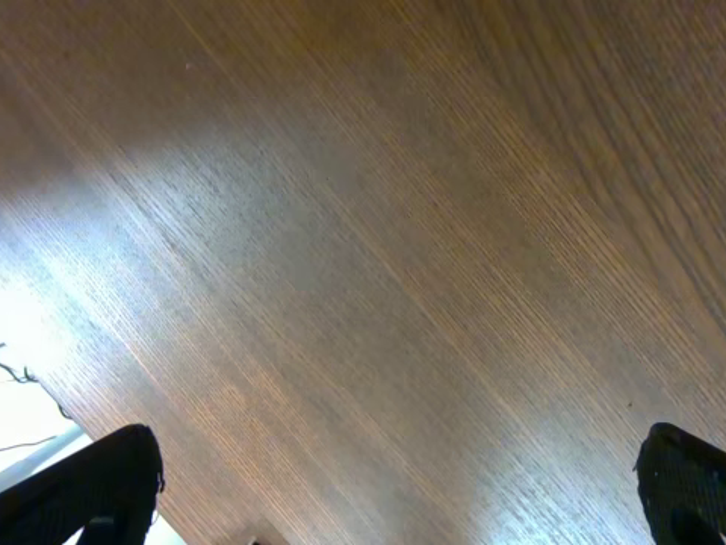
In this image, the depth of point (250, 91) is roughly 25.5 centimeters.
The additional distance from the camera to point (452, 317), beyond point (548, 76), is 4.7 centimeters.
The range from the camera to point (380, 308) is 26.5 centimeters.
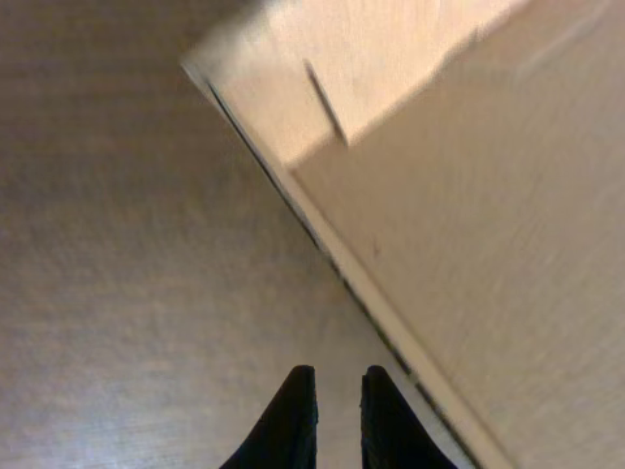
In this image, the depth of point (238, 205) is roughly 15.1 centimeters.
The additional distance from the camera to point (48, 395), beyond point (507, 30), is 2.2 centimeters.
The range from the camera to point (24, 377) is 15.7 centimeters.
